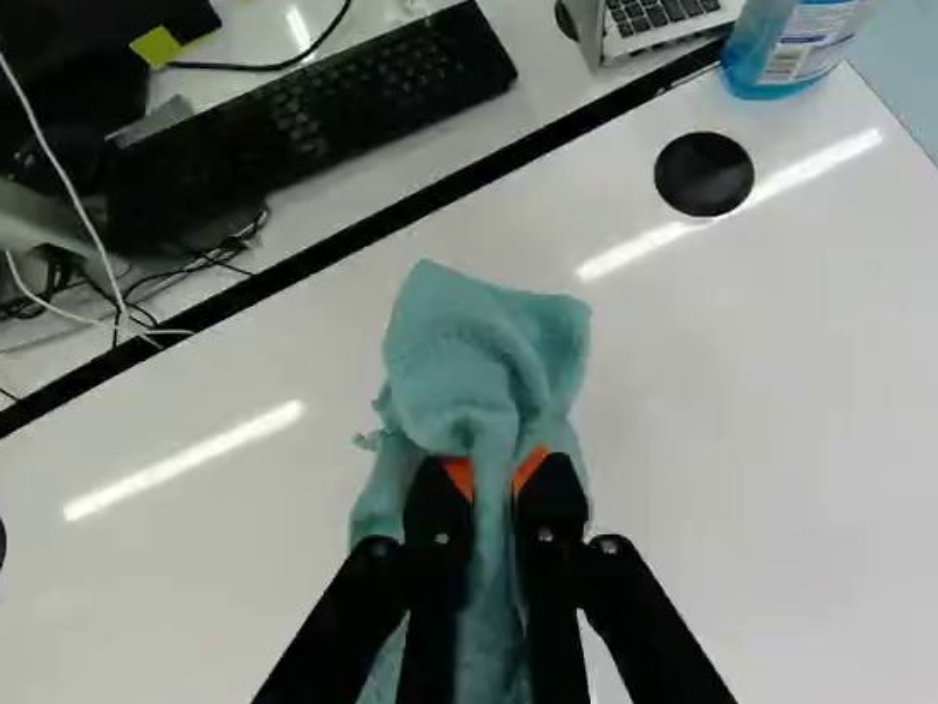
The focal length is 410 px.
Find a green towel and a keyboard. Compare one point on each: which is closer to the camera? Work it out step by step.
Green towel: pixel (483, 360), depth ≈ 13.8 cm
Keyboard: pixel (358, 100), depth ≈ 41.5 cm
Depths: 13.8 < 41.5
Answer: green towel
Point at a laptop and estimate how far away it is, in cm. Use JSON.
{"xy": [635, 0], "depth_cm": 40.0}
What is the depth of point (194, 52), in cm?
47.5
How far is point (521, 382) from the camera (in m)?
0.14
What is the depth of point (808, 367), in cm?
34.4
